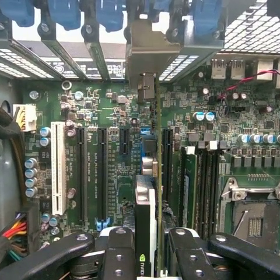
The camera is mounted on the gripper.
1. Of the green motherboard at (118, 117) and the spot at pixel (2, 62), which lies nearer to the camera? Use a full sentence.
Of the green motherboard at (118, 117) and the spot at pixel (2, 62), the shallower in depth is the spot at pixel (2, 62).
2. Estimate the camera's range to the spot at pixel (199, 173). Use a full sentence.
In camera coordinates, the spot at pixel (199, 173) has a depth of 9.0 inches.
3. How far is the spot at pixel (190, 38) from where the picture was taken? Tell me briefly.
The spot at pixel (190, 38) sits 4.4 inches from the camera.
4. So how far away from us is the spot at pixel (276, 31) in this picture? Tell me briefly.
The depth of the spot at pixel (276, 31) is 5.6 inches.
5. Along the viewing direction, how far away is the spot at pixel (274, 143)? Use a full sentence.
In camera coordinates, the spot at pixel (274, 143) has a depth of 9.1 inches.
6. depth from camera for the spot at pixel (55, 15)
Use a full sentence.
From the viewpoint of this photo, the spot at pixel (55, 15) is 3.8 inches away.
